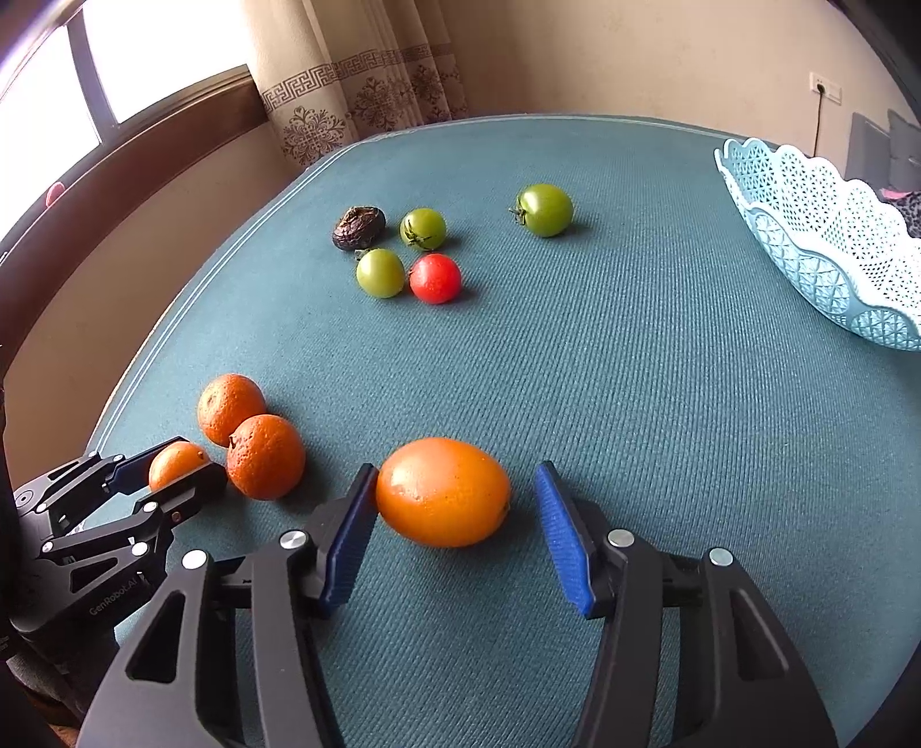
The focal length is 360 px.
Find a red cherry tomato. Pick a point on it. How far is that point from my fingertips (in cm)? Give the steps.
Where the fingertips would meet: pixel (459, 477), depth ≈ 12.9 cm
Red cherry tomato: pixel (433, 276), depth ≈ 17.9 cm
Forward = object depth − fingertip depth = 17.9 − 12.9 = 5.0 cm
Right of the fingertips ≈ -1.3 cm
Down from the fingertips ≈ -9.0 cm
Distance = √(forward² + right² + down²) = √(5.0² + (-1.3)² + (-9.0)²) = 10.4 cm
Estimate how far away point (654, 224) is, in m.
0.196
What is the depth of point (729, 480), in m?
0.102
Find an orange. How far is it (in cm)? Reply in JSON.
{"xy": [442, 492], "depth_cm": 10.1}
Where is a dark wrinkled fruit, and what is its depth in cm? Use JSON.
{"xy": [362, 224], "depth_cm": 23.0}
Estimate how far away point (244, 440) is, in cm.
12.9
